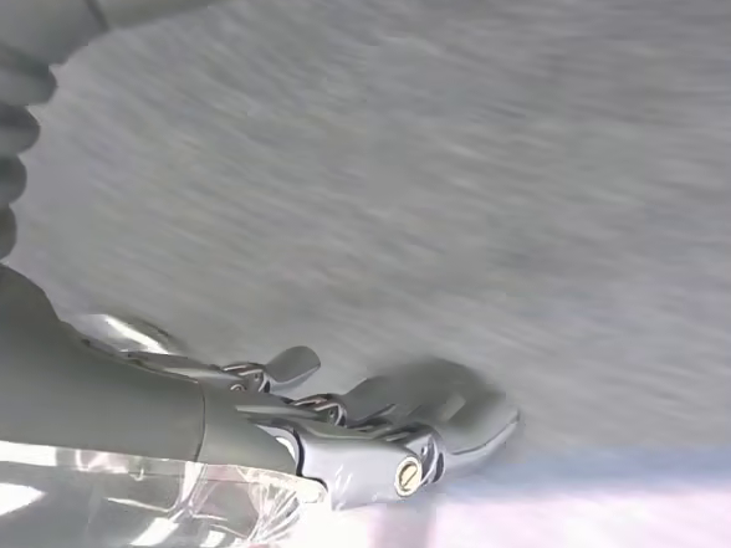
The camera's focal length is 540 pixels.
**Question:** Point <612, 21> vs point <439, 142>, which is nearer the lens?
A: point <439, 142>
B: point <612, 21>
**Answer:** B: point <612, 21>

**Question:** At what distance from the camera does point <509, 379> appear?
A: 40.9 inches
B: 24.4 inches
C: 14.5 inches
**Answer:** A: 40.9 inches

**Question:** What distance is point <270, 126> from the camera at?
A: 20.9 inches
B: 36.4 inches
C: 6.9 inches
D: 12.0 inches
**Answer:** B: 36.4 inches

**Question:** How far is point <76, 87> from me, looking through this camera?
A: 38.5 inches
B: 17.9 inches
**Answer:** A: 38.5 inches

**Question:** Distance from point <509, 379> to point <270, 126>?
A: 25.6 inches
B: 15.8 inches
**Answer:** A: 25.6 inches

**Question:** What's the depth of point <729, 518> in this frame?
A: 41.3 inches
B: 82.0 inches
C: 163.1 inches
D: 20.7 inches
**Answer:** A: 41.3 inches

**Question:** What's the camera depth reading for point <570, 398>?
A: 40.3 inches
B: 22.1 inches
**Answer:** A: 40.3 inches

